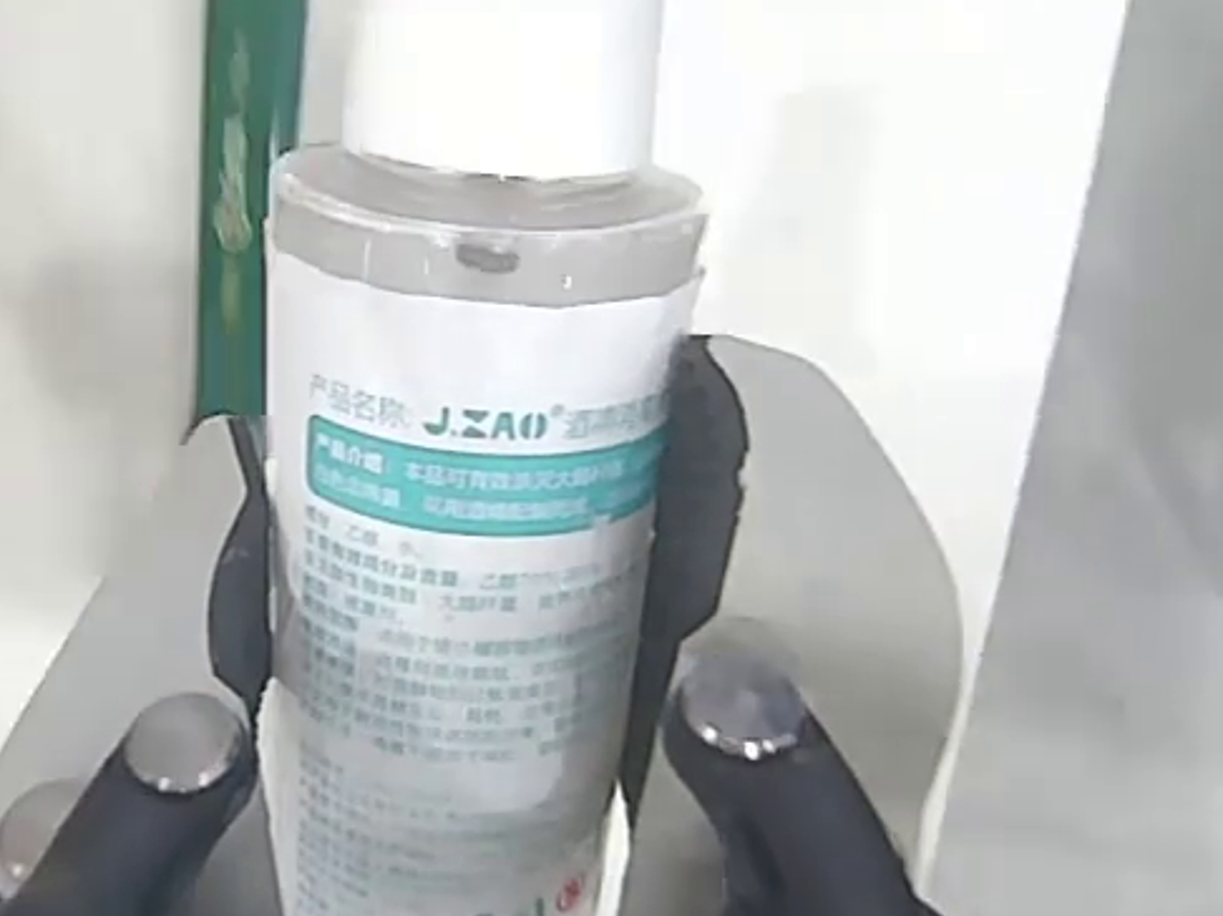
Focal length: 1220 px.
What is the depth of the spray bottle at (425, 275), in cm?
10.5
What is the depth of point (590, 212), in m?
0.101
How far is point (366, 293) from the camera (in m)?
0.100
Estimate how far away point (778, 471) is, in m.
0.103
